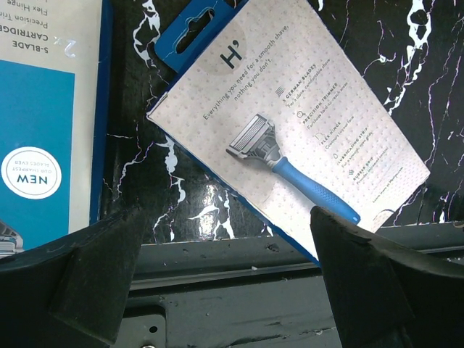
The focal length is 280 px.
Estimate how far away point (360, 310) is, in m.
0.09
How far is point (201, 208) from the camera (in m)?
0.21
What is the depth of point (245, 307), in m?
0.25
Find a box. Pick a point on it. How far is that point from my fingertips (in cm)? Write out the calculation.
Where the fingertips would meet: pixel (229, 213), depth ≈ 14.9 cm
Box: pixel (271, 109), depth ≈ 17.0 cm
Ahead = object depth - fingertip depth = 17.0 - 14.9 = 2.1 cm
Right of the fingertips ≈ 2.5 cm
Down from the fingertips ≈ -6.0 cm
Distance = √(ahead² + right² + down²) = √(2.1² + 2.5² + (-6.0)²) = 6.8 cm
